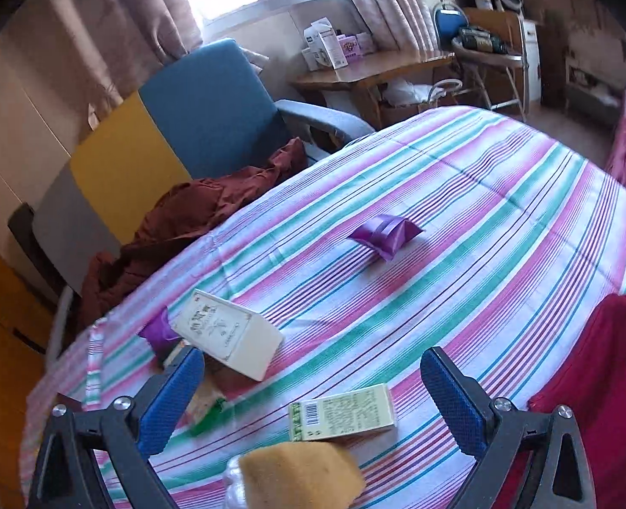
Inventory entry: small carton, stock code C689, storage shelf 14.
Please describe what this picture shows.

The picture shows a table with a striped cloth holding small boxes, purple packets and a bread-like item, with gripper jaws with blue pads in the foreground and an office chair and a wooden desk behind.

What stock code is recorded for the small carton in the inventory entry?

Stock code C689.

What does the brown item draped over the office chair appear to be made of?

It appears to be made of fabric.

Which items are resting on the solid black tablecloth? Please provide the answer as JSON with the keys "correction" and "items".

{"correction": "The tablecloth is not solid black; it is white with multicoloured stripes.", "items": ["purple wrapped packets", "small boxes", "a light brown bread-like item"]}

Say the depth of the purple packet near (385, 235). Give it in cm. Just the number.

23.5

